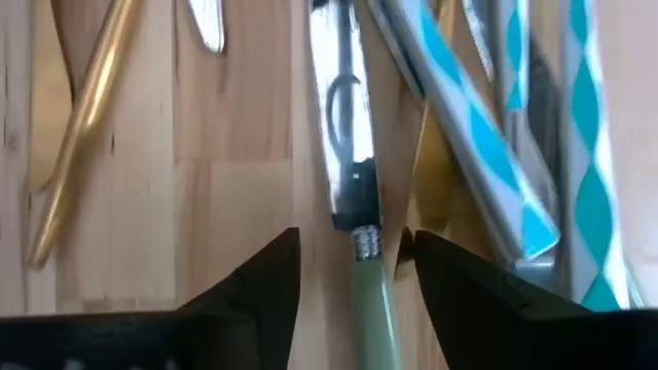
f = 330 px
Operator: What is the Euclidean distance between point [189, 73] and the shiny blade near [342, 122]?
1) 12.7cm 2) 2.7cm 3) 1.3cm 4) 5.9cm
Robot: 4
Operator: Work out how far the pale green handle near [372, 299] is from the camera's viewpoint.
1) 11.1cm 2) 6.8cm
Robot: 1
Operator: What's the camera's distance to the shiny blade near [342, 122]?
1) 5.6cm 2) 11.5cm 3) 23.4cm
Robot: 2
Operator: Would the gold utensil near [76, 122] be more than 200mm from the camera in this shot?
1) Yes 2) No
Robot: 2
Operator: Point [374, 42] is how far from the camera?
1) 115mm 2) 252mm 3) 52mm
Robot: 1
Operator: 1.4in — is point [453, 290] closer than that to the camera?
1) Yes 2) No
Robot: 2
